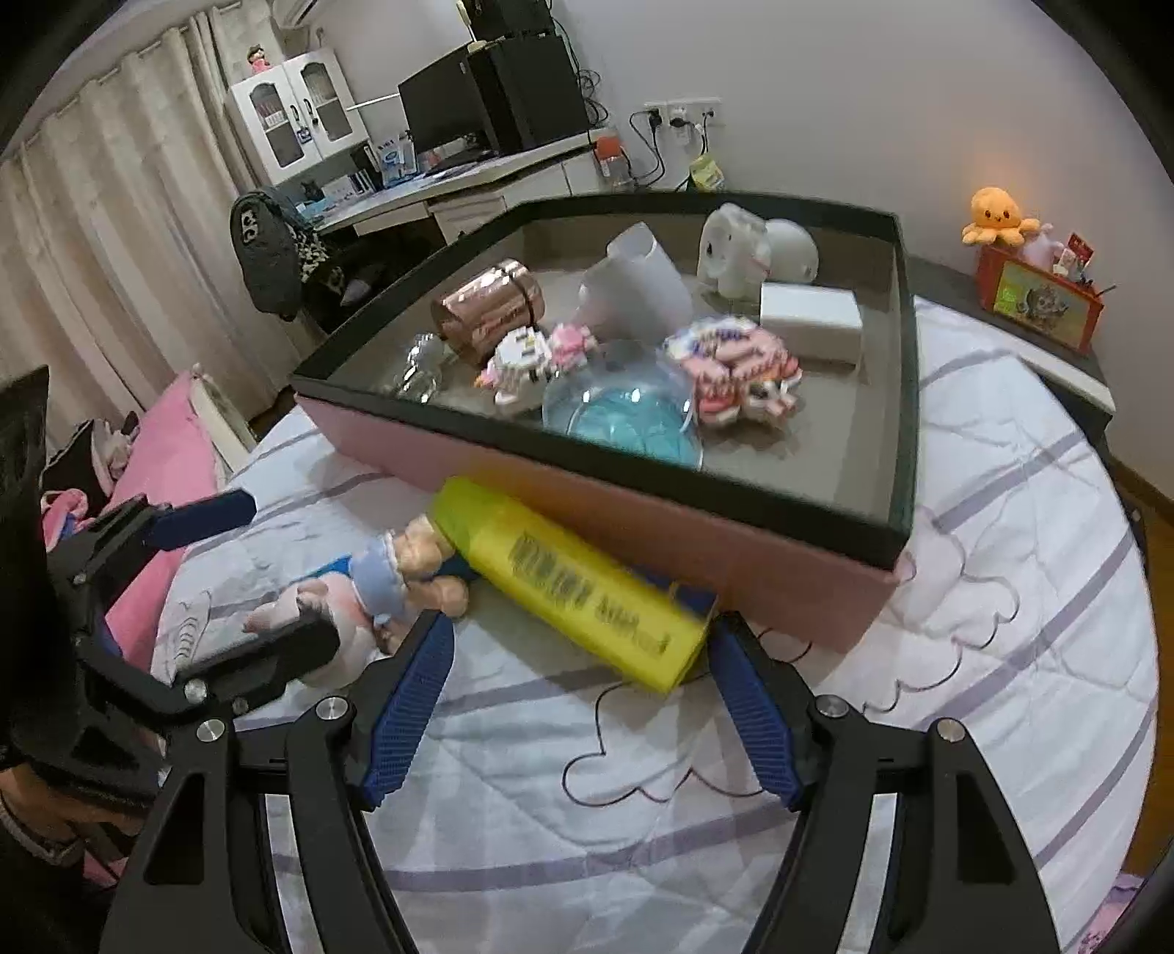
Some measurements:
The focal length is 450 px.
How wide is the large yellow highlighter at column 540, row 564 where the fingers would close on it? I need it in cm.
2.4 cm
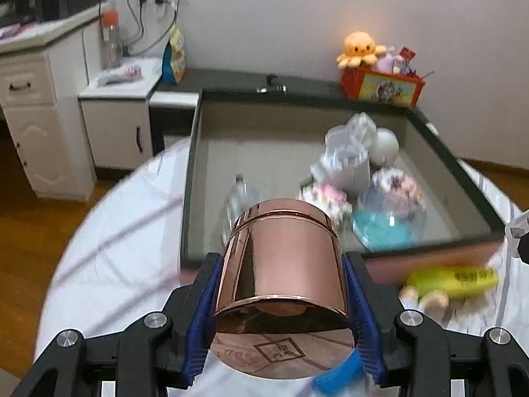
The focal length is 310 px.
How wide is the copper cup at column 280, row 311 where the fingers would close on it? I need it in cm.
3.8 cm
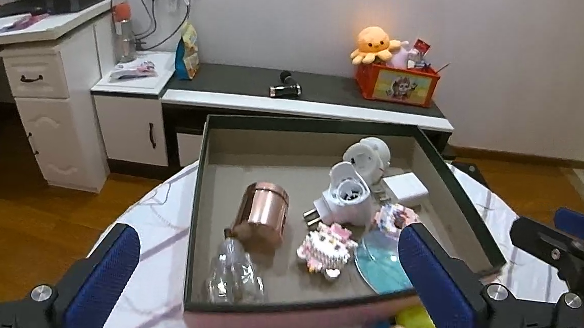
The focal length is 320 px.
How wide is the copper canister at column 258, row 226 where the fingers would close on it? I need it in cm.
4.2 cm
